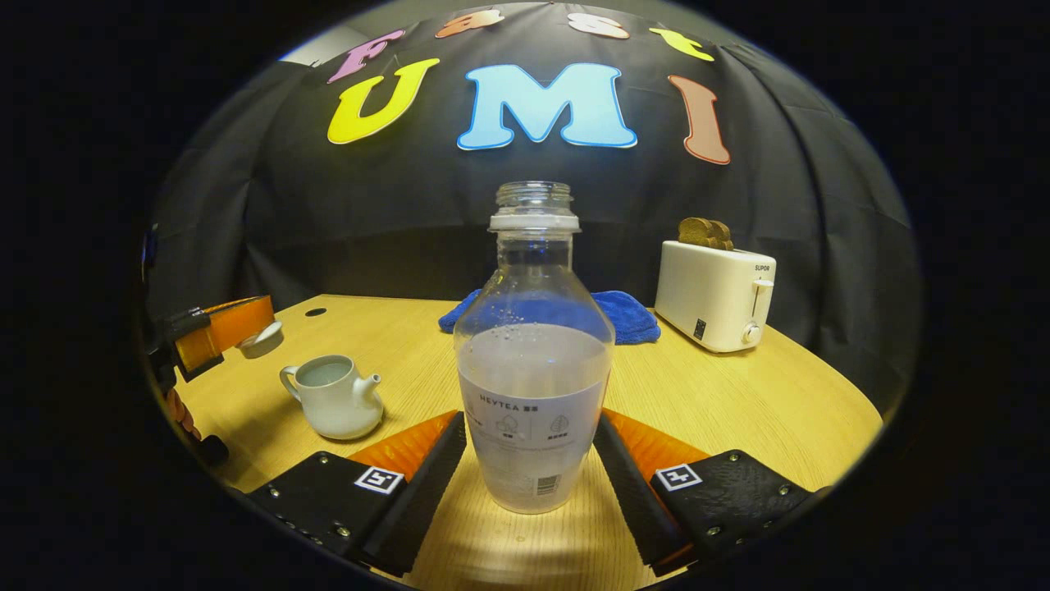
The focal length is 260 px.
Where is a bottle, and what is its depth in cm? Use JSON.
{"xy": [534, 335], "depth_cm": 8.3}
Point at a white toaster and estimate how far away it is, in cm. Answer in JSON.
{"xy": [716, 281], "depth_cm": 26.9}
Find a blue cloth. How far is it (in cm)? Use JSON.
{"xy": [632, 318], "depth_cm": 36.5}
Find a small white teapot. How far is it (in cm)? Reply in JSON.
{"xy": [337, 396], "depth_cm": 14.3}
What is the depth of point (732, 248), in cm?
29.7
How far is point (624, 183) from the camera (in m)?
0.401
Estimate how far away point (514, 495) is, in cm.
10.4
